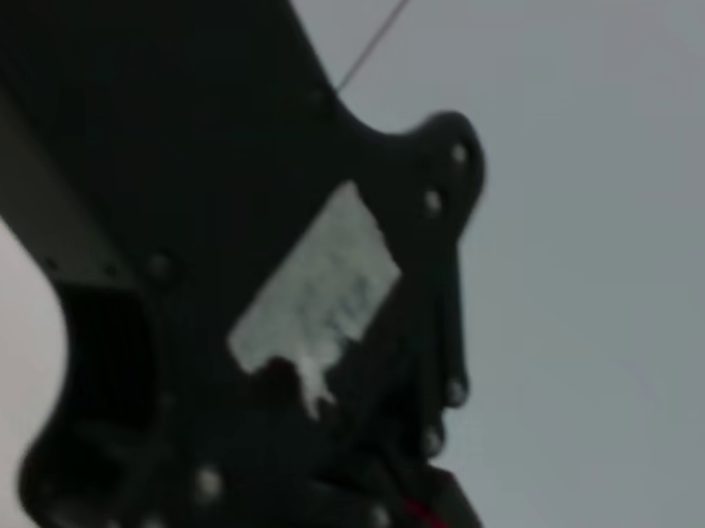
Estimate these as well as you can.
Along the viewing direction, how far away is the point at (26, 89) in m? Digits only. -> 0.127
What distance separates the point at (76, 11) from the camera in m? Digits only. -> 0.130
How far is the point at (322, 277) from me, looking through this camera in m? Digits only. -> 0.170
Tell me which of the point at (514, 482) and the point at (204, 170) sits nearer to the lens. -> point at (204, 170)
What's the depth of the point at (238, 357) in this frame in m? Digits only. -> 0.161
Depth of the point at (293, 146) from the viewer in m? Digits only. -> 0.159
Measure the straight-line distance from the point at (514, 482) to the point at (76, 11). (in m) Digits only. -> 0.340
